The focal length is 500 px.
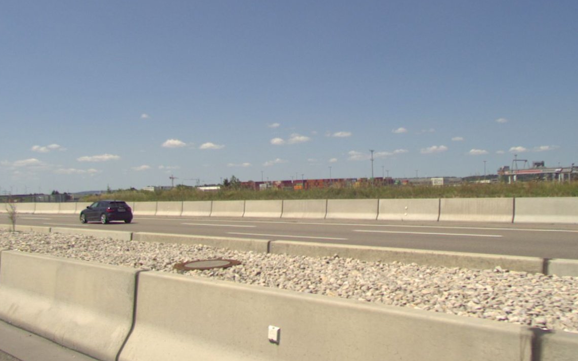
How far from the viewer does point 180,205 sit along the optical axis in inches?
1527

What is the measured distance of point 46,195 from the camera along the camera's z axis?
71228 mm

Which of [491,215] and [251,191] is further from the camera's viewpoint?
[251,191]

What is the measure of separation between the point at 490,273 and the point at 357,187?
2801 cm

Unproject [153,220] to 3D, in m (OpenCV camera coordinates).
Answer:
(-7.77, 2.26, 28.96)

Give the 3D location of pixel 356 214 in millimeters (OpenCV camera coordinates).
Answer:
(3716, 1845, 27793)

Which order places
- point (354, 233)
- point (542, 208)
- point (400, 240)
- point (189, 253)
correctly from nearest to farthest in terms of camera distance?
point (189, 253), point (400, 240), point (354, 233), point (542, 208)

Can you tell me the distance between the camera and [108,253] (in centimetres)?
733

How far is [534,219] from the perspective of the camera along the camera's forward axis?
2152 cm

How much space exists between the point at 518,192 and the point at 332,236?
12.6 meters

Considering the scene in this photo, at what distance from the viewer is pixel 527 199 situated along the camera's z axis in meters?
21.9

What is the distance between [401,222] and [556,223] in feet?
23.3

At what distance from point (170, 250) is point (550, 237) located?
42.8ft

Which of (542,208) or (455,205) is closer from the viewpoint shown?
(542,208)

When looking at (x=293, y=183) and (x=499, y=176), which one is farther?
(x=293, y=183)

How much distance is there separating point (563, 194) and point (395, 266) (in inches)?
864

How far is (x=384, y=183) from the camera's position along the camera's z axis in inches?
1244

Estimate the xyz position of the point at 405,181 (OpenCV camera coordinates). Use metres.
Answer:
(7.06, 0.06, 30.60)

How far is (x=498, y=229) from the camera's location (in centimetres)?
1975

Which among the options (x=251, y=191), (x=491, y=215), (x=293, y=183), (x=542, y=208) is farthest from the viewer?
(x=251, y=191)

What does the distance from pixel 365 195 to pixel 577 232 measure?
14.8m

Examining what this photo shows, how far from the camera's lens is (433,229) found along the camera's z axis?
20512 mm

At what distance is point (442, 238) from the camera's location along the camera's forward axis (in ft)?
52.7
